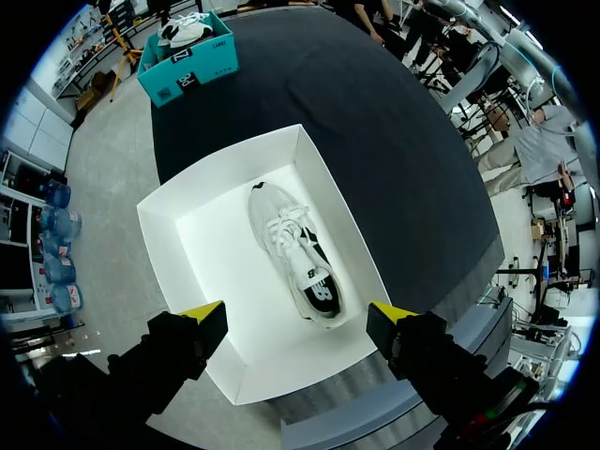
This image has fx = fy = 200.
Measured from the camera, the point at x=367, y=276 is 308 mm away.
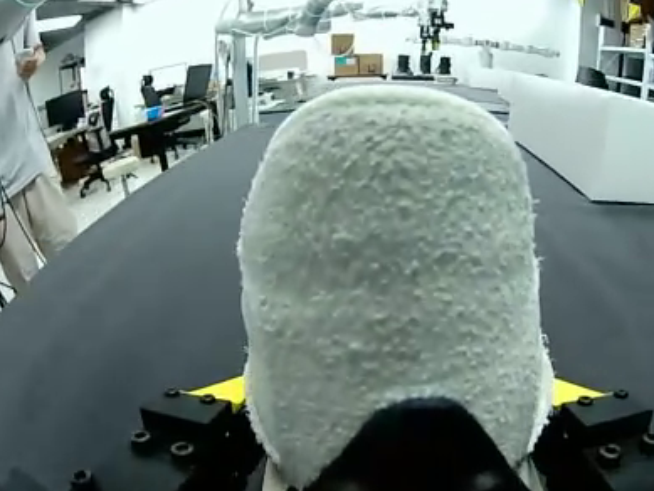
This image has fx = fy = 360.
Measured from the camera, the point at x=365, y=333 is 62 mm away.
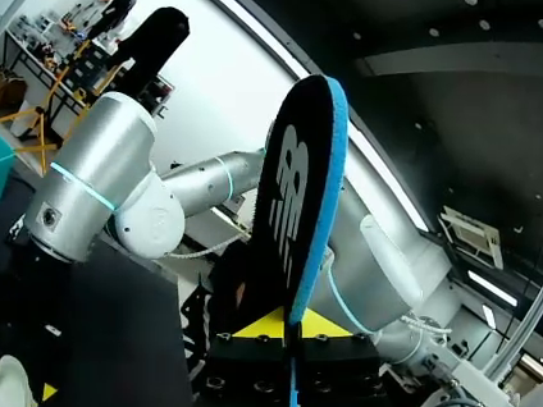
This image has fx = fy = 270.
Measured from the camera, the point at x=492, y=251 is 2700 mm away.
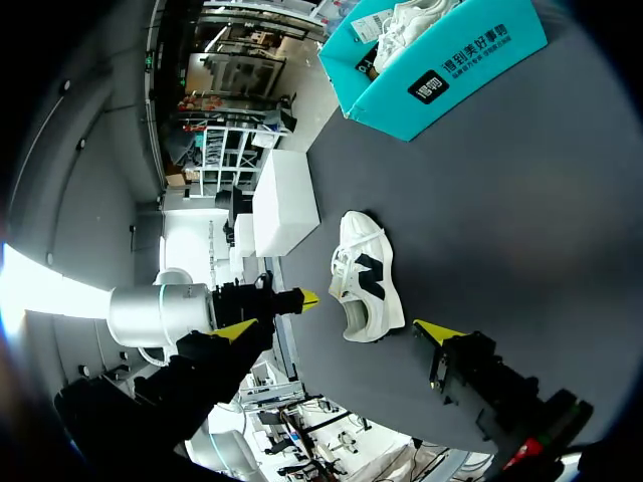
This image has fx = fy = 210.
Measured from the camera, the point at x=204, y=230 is 4265 mm away.
